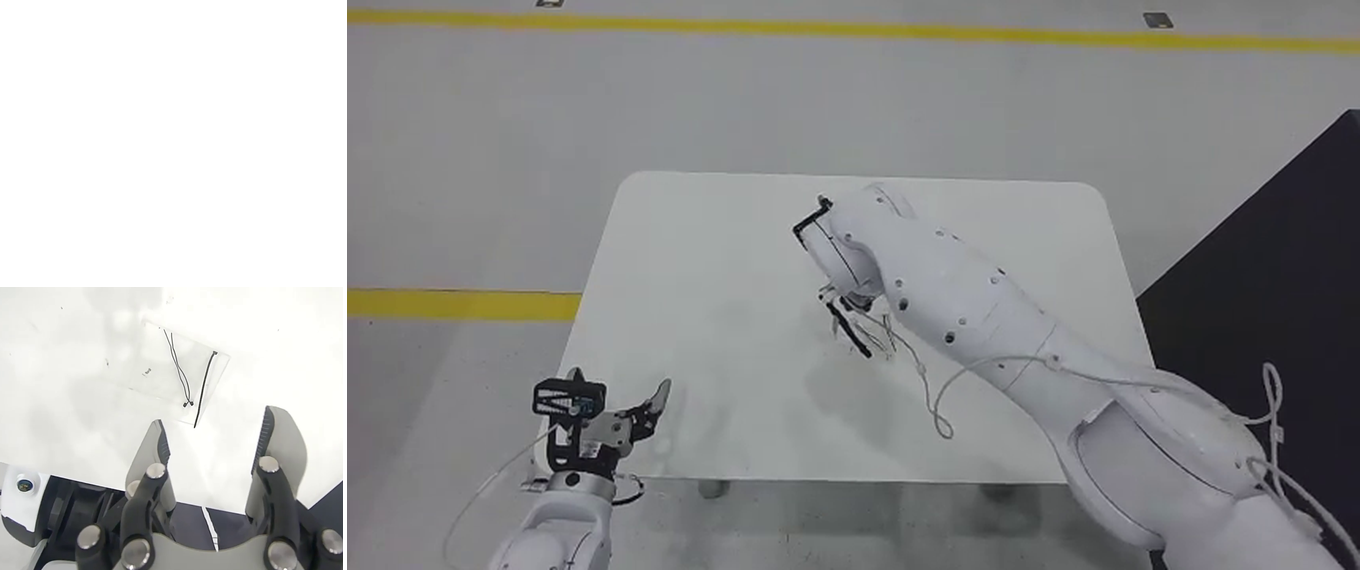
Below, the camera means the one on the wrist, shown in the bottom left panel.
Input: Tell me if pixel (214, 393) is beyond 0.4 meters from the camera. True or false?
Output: False
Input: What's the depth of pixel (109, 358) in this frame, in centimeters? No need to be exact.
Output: ~22 centimeters
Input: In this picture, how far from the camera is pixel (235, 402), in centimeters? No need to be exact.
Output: ~26 centimeters
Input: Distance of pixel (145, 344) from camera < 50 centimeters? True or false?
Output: True
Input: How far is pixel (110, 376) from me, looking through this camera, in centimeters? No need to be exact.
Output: ~23 centimeters
